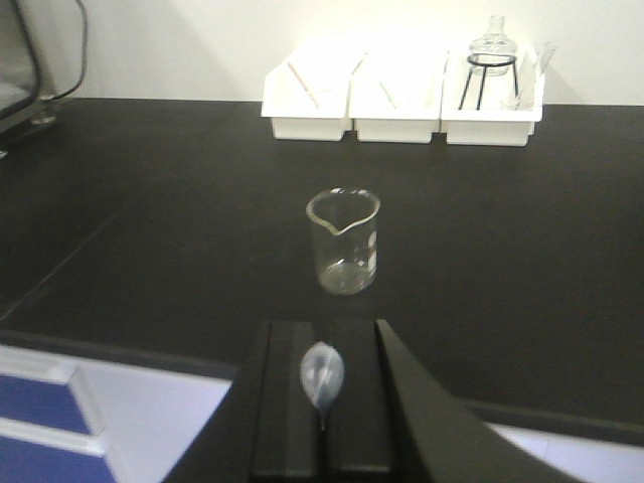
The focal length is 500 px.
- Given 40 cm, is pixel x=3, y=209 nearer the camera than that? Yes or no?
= No.
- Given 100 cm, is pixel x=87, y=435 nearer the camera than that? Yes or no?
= Yes.
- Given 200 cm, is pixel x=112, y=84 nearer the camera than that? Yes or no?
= Yes.
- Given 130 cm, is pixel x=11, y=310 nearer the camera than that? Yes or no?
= Yes.
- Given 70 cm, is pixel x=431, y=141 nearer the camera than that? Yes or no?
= No.
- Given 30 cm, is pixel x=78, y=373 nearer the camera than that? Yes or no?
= No.
